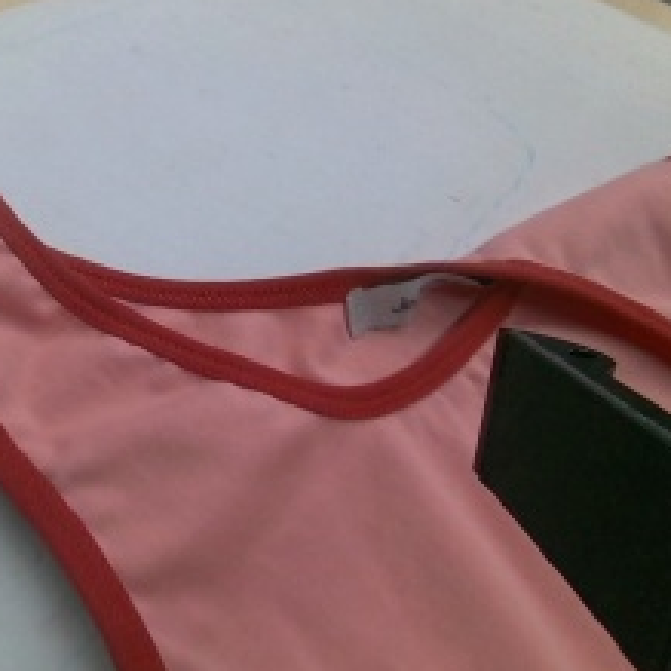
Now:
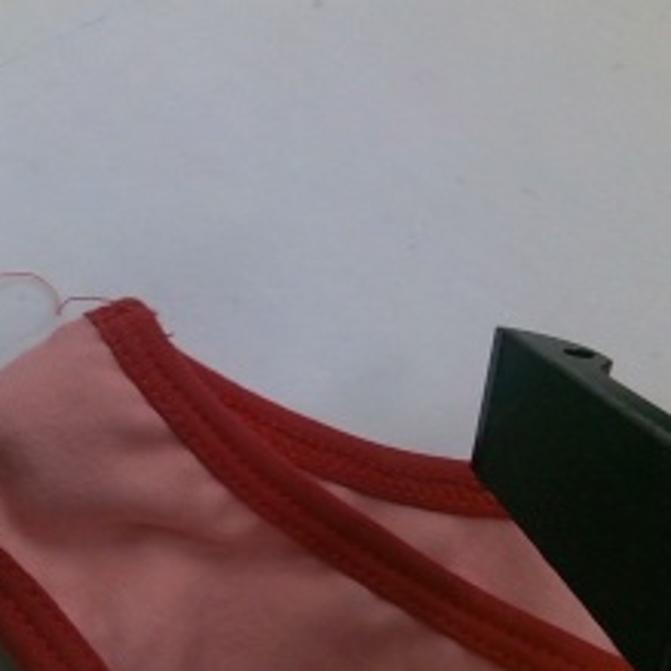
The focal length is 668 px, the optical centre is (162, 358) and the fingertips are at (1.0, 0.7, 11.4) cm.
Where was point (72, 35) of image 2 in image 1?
out of view
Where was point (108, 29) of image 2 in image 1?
out of view
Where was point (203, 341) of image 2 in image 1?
[39, 228]
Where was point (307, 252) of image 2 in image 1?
[115, 186]
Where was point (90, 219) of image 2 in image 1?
out of view
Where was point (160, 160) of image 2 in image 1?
[18, 136]
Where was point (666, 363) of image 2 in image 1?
[351, 246]
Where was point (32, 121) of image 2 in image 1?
out of view
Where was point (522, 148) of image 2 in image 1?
[271, 131]
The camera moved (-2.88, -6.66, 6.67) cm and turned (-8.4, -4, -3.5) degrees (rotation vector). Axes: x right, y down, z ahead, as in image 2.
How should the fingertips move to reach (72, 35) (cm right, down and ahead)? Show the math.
Same point in image 1: out of view, so can't triangulate
Estimated depth ~ 16.7 cm
Right of the camera = (x - centre x) * depth / focal length = (72 - 162) * 16.7 / 668 = -2.2 cm
Down from the camera = (y - centre y) * depth / focal length = (35 - 358) * 16.7 / 668 = -8.1 cm
From the fingertips = (right, down, depth) - fingertips = (-2.2, -8.1, 16.7) - (1.0, 0.7, 11.4) = (-3.2, -8.8, 5.3) cm
Would the fingertips close on that exact spot? no
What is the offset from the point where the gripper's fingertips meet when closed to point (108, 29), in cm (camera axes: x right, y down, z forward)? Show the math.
Same point in image 1: out of view, so can't triangulate
Estimated depth ~ 17.1 cm
Right of the camera = (x - centre x) * depth / focal length = (108 - 162) * 17.1 / 668 = -1.4 cm
Down from the camera = (y - centre y) * depth / focal length = (29 - 358) * 17.1 / 668 = -8.4 cm
From the fingertips = (right, down, depth) - fingertips = (-1.4, -8.4, 17.1) - (1.0, 0.7, 11.4) = (-2.4, -9.1, 5.7) cm
Would the fingertips close on that exact spot? no
